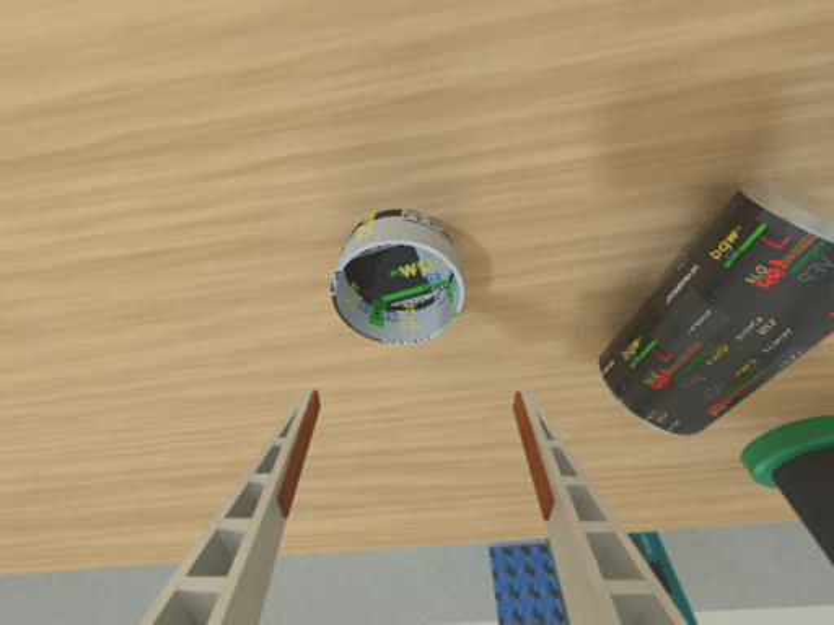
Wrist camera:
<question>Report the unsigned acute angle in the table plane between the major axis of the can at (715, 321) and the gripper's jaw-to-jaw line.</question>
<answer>75°</answer>
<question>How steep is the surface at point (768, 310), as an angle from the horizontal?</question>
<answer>35°</answer>
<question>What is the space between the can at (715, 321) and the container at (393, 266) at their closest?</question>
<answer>98 mm</answer>
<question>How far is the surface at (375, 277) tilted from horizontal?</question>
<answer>0°</answer>
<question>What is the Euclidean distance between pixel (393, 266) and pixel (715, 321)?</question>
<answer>153 mm</answer>
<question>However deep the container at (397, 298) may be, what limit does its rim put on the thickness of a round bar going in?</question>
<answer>60 mm</answer>
